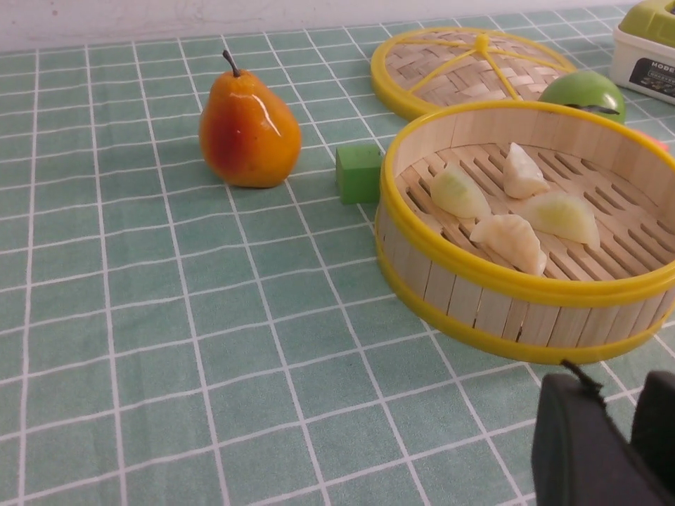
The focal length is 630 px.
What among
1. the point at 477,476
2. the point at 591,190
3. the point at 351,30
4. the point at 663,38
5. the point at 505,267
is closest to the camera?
the point at 477,476

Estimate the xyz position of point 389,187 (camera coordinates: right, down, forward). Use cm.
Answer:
(3.5, -4.4, 42.9)

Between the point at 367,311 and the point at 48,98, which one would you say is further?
the point at 48,98

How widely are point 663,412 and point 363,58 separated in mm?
680

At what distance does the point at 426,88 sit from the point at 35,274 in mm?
382

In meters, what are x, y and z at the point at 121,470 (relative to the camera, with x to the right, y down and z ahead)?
(-0.115, 0.116, 0.343)

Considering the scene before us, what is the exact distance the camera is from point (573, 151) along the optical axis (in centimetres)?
51.1

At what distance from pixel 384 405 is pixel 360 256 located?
0.135 meters

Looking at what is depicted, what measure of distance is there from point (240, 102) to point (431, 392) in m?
0.254

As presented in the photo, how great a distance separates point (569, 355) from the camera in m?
0.397

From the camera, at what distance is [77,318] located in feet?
1.389

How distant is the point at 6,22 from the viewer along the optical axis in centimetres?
69.4

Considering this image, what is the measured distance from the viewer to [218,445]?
355 millimetres

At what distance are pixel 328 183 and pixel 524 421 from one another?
0.265 meters

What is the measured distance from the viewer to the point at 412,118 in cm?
61.8

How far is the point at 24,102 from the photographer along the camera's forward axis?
0.632 meters

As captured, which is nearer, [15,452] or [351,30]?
[15,452]

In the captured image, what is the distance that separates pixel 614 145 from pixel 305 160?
0.259 m

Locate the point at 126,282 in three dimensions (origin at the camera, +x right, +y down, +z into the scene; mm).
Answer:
(-146, 21, 449)

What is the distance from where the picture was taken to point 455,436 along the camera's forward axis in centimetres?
36.3

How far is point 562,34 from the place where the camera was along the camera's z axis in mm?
789

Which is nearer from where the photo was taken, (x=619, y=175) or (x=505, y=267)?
(x=505, y=267)

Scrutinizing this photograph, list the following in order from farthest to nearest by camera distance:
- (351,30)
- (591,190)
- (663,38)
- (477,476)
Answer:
(351,30)
(663,38)
(591,190)
(477,476)
